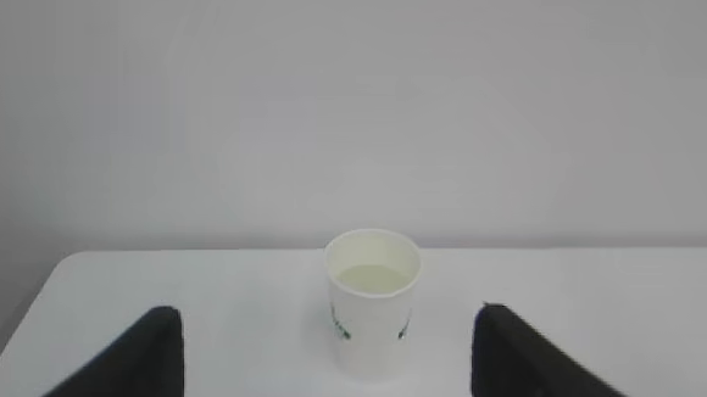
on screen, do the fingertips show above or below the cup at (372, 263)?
below

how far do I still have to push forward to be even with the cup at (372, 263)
around 14.3 in

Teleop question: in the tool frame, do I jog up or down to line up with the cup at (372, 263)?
down

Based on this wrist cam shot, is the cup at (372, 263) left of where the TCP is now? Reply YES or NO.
NO

